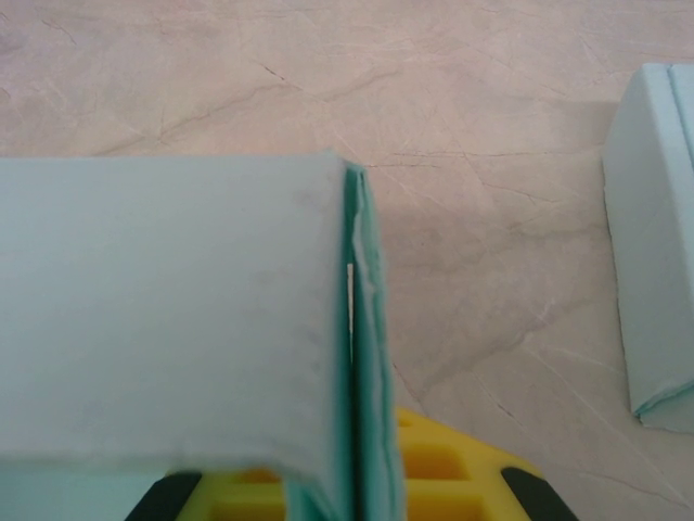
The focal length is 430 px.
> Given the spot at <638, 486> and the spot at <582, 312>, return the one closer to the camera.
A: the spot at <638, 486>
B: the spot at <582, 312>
A
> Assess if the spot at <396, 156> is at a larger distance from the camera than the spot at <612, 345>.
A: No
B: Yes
B
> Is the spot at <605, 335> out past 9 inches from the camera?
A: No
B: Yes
A
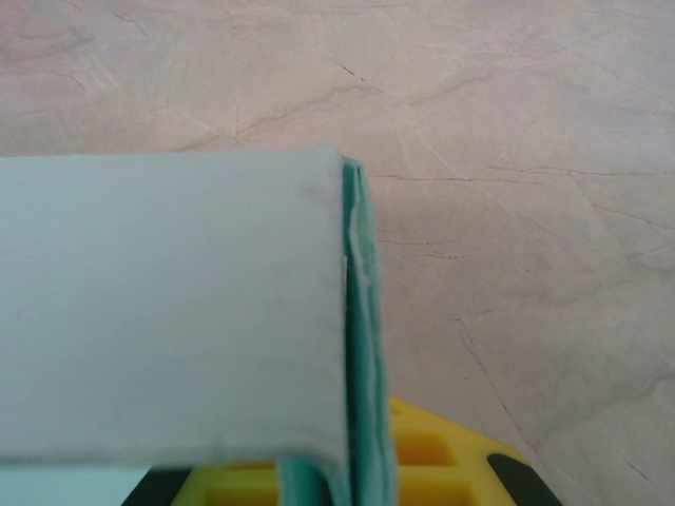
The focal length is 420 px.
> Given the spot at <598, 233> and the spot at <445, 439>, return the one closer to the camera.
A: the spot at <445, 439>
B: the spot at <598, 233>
A
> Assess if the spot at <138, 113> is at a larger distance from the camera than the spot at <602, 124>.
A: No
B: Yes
B
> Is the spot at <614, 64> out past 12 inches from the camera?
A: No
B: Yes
A
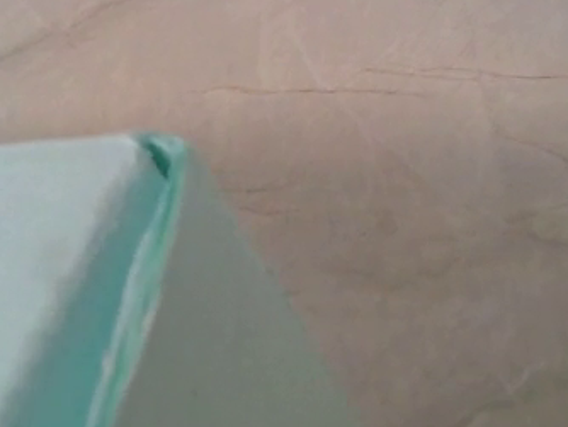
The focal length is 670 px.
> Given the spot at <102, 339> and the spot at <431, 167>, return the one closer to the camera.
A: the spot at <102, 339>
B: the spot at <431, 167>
A
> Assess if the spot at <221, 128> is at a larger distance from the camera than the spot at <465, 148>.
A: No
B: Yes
B
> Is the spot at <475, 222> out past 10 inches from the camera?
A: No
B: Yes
A
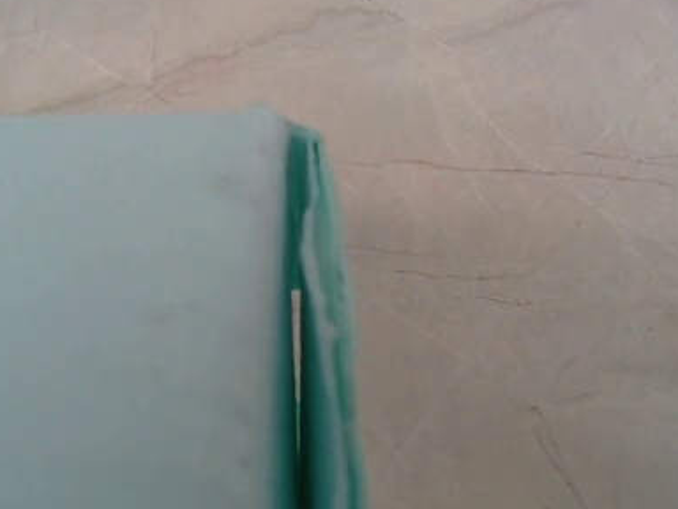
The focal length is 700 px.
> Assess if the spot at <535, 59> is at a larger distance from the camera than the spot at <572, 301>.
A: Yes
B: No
A
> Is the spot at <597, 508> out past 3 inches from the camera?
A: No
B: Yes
B
